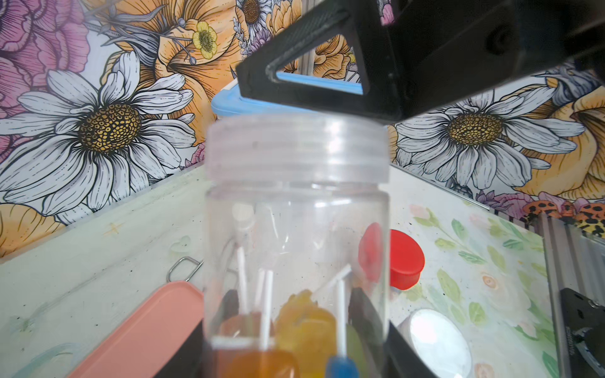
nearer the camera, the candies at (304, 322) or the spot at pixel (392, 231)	the candies at (304, 322)
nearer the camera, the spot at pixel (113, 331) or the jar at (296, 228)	the jar at (296, 228)
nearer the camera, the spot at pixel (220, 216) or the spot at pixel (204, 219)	the spot at pixel (220, 216)
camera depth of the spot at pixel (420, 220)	18.5 inches
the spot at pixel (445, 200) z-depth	20.5 inches
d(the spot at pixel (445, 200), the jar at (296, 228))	23.3 inches
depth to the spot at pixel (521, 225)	19.7 inches
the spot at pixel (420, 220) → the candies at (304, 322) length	19.7 inches
